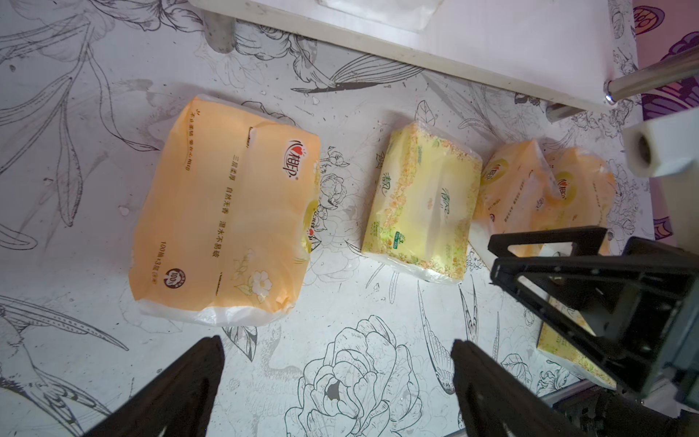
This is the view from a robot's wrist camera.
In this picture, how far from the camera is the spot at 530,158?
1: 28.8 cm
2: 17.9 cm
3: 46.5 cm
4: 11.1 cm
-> 1
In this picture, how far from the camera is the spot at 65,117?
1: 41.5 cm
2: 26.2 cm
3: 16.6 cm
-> 3
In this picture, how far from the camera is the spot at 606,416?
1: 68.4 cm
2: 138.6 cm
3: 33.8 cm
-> 3
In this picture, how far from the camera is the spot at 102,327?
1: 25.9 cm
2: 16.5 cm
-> 2
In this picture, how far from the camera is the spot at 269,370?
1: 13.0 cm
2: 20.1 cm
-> 2
